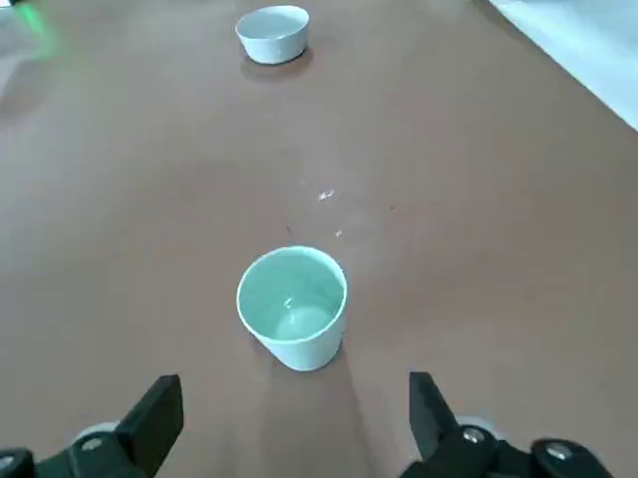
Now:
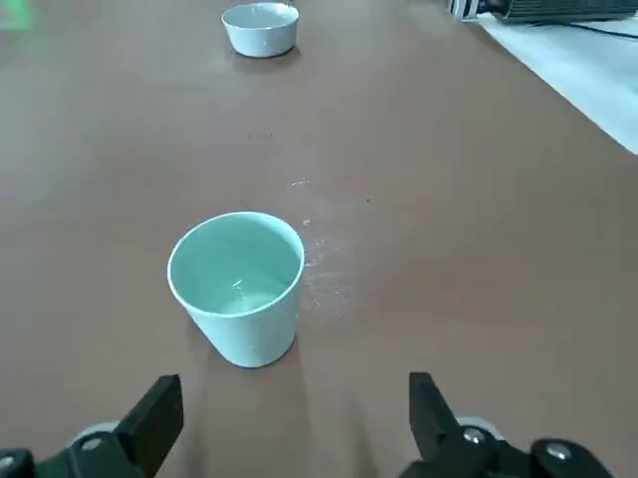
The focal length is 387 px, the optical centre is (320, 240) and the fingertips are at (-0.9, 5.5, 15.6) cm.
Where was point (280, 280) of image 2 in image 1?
[324, 296]
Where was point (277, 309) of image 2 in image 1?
[329, 332]
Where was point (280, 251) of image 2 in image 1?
[324, 276]
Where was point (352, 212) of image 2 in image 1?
[374, 221]
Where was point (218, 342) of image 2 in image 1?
[282, 356]
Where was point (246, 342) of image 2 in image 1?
[304, 356]
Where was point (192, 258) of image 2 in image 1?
[254, 289]
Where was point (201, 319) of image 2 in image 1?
[270, 344]
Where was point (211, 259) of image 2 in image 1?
[268, 286]
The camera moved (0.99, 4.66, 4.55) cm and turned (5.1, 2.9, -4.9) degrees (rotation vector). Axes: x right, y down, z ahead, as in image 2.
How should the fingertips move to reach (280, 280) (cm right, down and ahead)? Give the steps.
In image 1: (324, 296)
Lens distortion: small
With the camera's turn undone = (324, 296) rotated by (-5.1, -2.9, 4.9) degrees = (298, 331)
Disparity in y = 331 - 280 = 51 px
Pixels from centre = 331 - 240 = 91 px
Depth = (focal length × move down - pixels from centre × move ahead) / disparity = (387 × 4.66 - 91 × 4.55) / 51 = (1803.42 - 414.05) / 51 = 1389.37 / 51 = 27.2 cm
Right of the camera = (x - centre x) × depth / focal length = (280 - 320) × 27.2 / 387 = -2.8 cm
Down from the camera = (y - centre y) × depth / focal length = (280 - 240) × 27.2 / 387 = 2.8 cm
Offset = (right, down, depth) - fingertips = (-2.8, 2.8, 27.2) - (-0.9, 5.5, 15.6) = (-1.9, -2.7, 11.6) cm
Between the fingers? no
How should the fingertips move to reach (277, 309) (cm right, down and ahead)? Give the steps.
In image 1: (329, 332)
Lens distortion: small
With the camera's turn undone = (329, 332) rotated by (-5.1, -2.9, 4.9) degrees = (300, 369)
Disparity in y = 369 - 309 = 60 px
Pixels from centre = 369 - 240 = 129 px
Depth = (focal length × move down - pixels from centre × move ahead) / disparity = (387 × 4.66 - 129 × 4.55) / 60 = (1803.42 - 586.95) / 60 = 1216.47 / 60 = 20.3 cm
Right of the camera = (x - centre x) × depth / focal length = (277 - 320) × 20.3 / 387 = -2.3 cm
Down from the camera = (y - centre y) × depth / focal length = (309 - 240) × 20.3 / 387 = 3.6 cm
Offset = (right, down, depth) - fingertips = (-2.3, 3.6, 20.3) - (-0.9, 5.5, 15.6) = (-1.4, -1.9, 4.7) cm
Between the fingers? no
